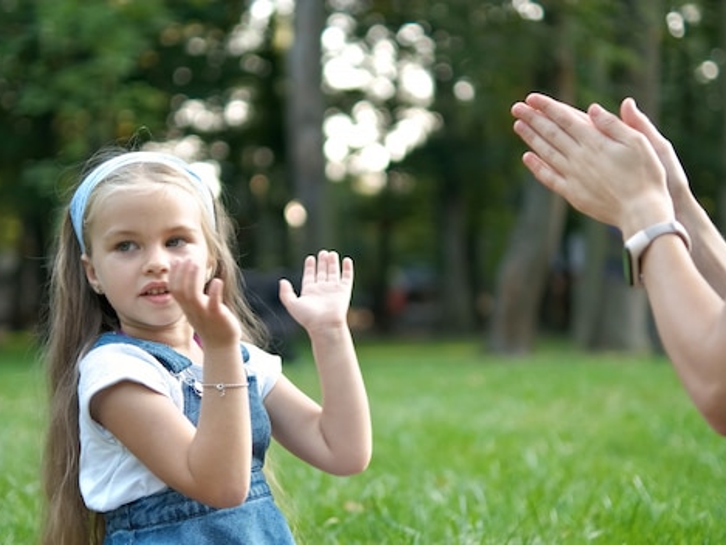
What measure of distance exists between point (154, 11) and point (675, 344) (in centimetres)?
1664

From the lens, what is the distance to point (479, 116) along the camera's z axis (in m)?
23.0

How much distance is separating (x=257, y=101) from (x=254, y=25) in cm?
207

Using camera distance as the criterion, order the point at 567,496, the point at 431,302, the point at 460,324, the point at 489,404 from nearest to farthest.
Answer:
the point at 567,496 → the point at 489,404 → the point at 460,324 → the point at 431,302

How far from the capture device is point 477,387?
35.9 ft

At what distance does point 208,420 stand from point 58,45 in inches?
609

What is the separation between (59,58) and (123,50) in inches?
78.2

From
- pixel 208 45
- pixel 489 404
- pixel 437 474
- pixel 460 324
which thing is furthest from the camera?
pixel 460 324

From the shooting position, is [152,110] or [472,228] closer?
[152,110]

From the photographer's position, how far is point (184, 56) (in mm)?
24535

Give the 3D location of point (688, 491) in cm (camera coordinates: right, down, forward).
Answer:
(130, 88, 461)

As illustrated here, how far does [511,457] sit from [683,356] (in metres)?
3.94

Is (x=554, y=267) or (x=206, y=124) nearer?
(x=206, y=124)

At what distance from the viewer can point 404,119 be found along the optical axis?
103ft

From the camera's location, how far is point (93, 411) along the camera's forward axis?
92.9 inches

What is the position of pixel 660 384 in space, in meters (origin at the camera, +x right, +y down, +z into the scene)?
(2.68, 1.01, 10.39)

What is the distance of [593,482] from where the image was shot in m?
4.86

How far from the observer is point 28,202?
79.8 ft

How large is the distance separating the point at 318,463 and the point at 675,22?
58.1 ft

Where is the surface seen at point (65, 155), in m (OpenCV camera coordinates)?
(-4.60, -1.81, 17.61)

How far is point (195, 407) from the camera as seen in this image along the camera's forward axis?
8.01 ft

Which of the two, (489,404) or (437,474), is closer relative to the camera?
(437,474)

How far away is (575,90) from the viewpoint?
17.8 m
